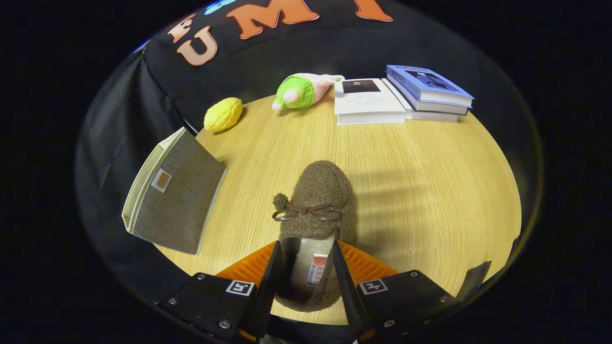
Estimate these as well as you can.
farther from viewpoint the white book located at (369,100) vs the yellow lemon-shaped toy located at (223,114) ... the yellow lemon-shaped toy
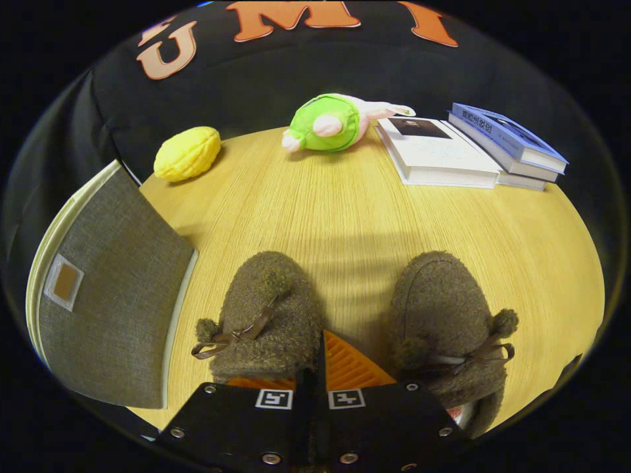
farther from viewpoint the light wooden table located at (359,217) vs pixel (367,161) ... pixel (367,161)
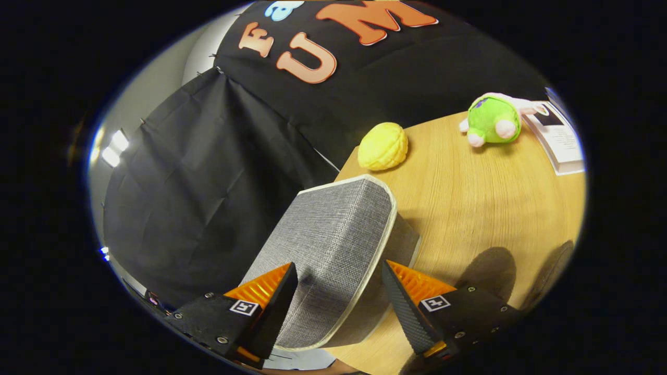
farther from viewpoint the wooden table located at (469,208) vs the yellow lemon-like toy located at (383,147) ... the yellow lemon-like toy
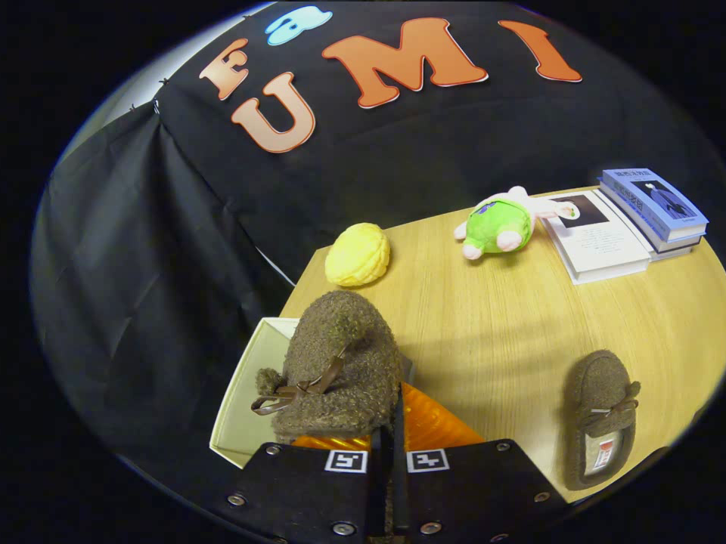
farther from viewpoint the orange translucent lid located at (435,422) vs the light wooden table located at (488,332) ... the light wooden table
